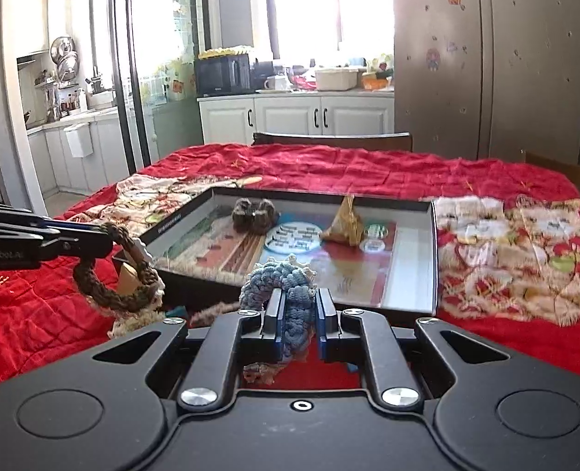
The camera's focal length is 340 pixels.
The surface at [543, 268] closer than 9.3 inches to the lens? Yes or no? no
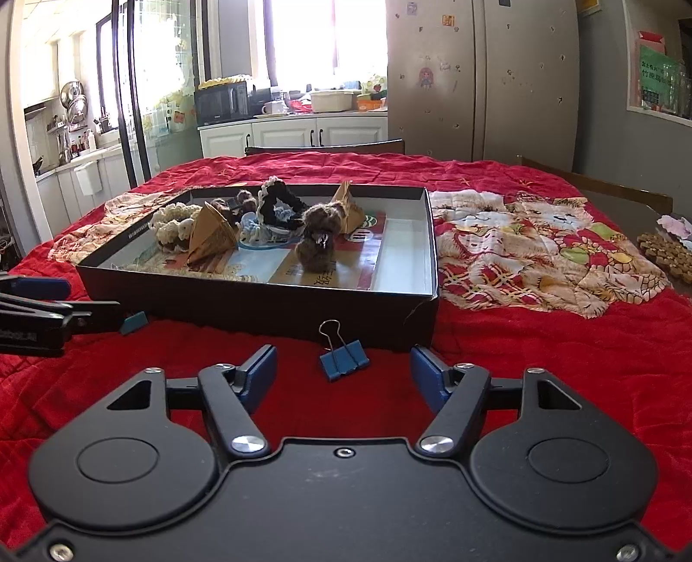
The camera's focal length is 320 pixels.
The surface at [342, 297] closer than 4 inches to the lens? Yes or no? no
